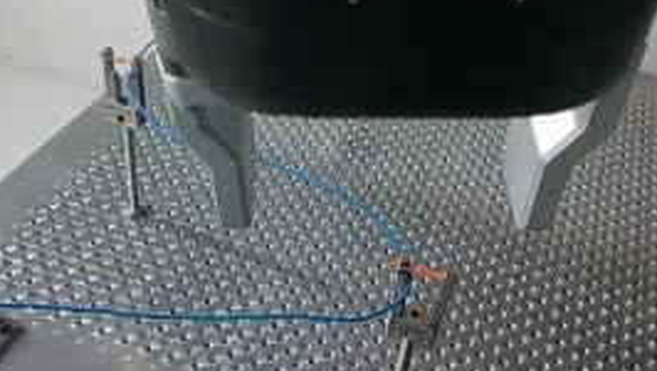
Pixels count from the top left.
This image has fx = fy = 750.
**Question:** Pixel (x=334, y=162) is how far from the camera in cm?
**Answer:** Looking through the camera, pixel (x=334, y=162) is about 78.1cm away.

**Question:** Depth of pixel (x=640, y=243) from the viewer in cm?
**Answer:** From where the picture was taken, pixel (x=640, y=243) is about 73.0cm away.

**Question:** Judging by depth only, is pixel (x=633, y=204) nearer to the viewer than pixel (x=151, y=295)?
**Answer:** No

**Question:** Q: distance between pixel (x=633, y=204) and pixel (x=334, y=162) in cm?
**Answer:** Measured in 3D, the distance from pixel (x=633, y=204) to pixel (x=334, y=162) is 31.0cm.

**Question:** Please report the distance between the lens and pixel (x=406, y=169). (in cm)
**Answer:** The distance from the camera to pixel (x=406, y=169) is 78.3cm.

